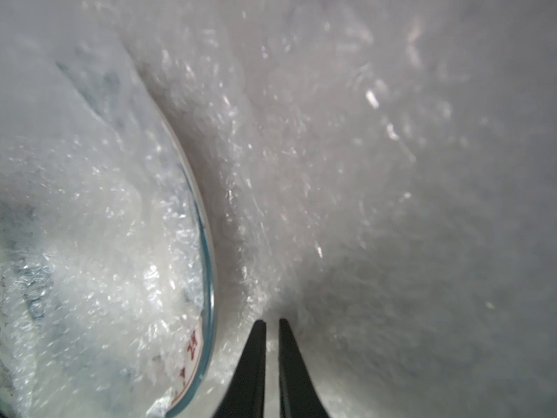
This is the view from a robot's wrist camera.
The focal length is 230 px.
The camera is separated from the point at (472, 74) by 61 millimeters.
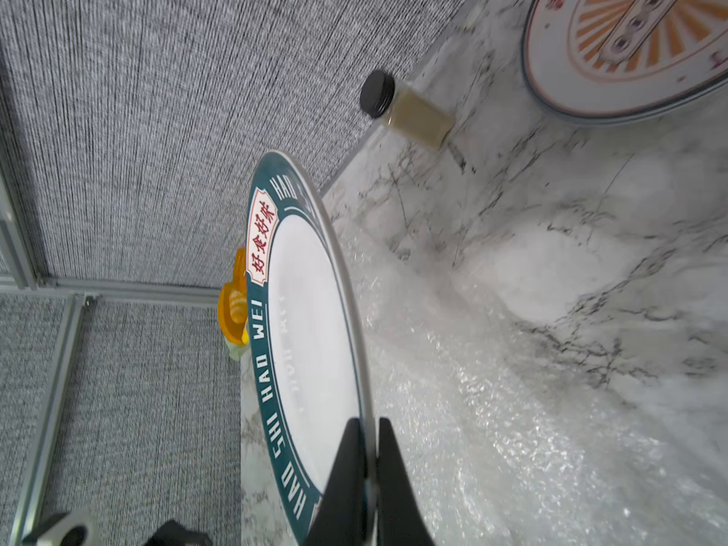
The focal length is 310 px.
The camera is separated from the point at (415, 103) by 316 millimeters.
